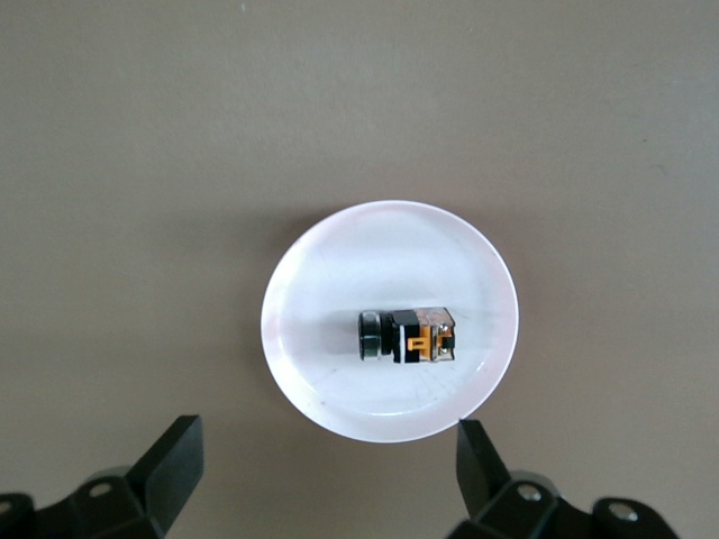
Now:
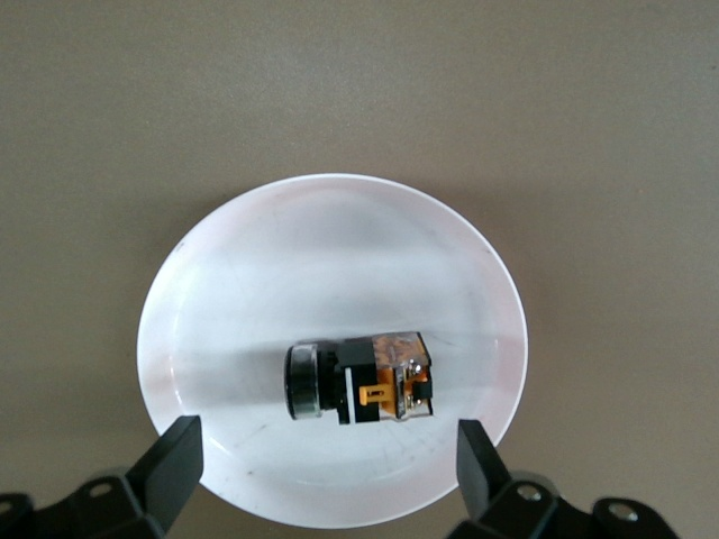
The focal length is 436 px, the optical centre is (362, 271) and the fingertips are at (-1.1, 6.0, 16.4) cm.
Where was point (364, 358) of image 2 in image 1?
[411, 320]
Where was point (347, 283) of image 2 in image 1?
[399, 272]
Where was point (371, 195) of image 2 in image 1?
[418, 215]
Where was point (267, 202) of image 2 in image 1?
[351, 218]
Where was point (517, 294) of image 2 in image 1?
[512, 284]
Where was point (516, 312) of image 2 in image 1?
[511, 297]
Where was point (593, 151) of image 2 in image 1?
[567, 190]
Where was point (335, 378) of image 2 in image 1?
[393, 331]
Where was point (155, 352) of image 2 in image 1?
[271, 313]
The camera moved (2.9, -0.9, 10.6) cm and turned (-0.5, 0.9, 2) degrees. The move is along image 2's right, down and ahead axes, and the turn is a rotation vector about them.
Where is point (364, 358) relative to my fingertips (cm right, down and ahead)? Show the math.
Match in image 1: (411, 320)
Lens distortion: small
With the camera's turn undone = (411, 320) rotated by (0.5, -0.9, -2) degrees = (406, 314)
Parallax in y = 314 - 358 = -44 px
Pixels from centre = 314 - 271 = 43 px
Depth = (focal length * move down - pixels from centre * move ahead) / parallax = (436 * (-0.9) - 43 * 10.6) / (-44) = (-392.4 - 455.8) / (-44) = -848.2 / (-44) = 19.3 cm
Right of the camera = (x - centre x) * depth / focal length = (364 - 362) * 19.3 / 436 = 0.1 cm
Down from the camera = (y - centre y) * depth / focal length = (358 - 271) * 19.3 / 436 = 3.9 cm
Offset = (right, down, depth) - fingertips = (0.1, 3.9, 19.3) - (-1.1, 6.0, 16.4) = (1.2, -2.1, 2.9) cm
Is that point where the fingertips would close? no
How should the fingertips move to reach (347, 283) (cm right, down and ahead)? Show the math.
Match in image 1: (399, 272)
Lens distortion: small
With the camera's turn undone = (399, 272) rotated by (0.5, -0.9, -2) degrees = (392, 267)
Parallax in x = 392 - 347 = 45 px
Pixels from centre = 392 - 362 = 30 px
Depth = (focal length * move right - pixels from centre * move ahead) / parallax = (436 * 2.9 - 30 * 10.6) / 45 = (1264.4 - 318) / 45 = 946.4 / 45 = 21.0 cm
Right of the camera = (x - centre x) * depth / focal length = (347 - 362) * 21.0 / 436 = -0.7 cm
Down from the camera = (y - centre y) * depth / focal length = (283 - 271) * 21.0 / 436 = 0.6 cm
Offset = (right, down, depth) - fingertips = (-0.7, 0.6, 21.0) - (-1.1, 6.0, 16.4) = (0.4, -5.4, 4.6) cm
Is that point where the fingertips would close? no
